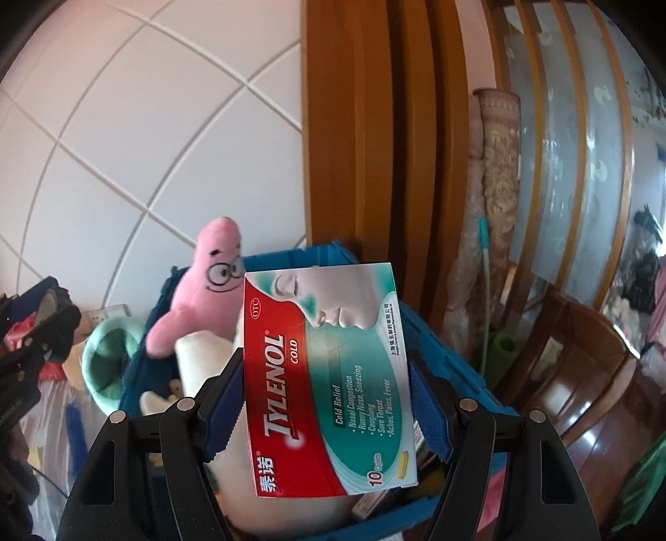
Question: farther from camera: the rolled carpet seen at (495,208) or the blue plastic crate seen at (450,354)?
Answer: the rolled carpet

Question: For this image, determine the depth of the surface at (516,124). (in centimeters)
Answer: 58.2cm

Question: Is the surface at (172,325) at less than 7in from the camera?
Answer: no

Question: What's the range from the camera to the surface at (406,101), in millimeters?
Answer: 515mm

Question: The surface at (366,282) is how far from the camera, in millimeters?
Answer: 121mm

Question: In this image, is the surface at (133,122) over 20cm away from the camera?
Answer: yes

